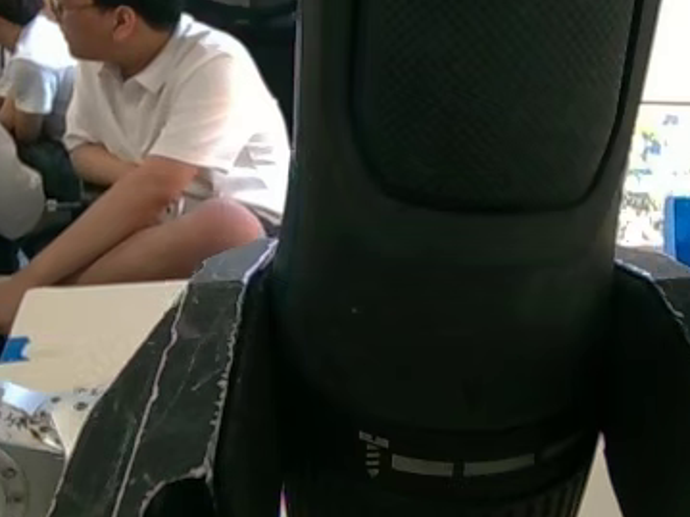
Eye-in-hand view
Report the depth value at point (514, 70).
~2.4 inches

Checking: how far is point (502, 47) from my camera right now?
~2.3 inches

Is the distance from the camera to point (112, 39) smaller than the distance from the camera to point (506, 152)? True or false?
False

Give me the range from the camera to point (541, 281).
~2.8 inches

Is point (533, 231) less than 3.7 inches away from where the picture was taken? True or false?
True

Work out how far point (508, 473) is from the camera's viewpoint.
~3.1 inches

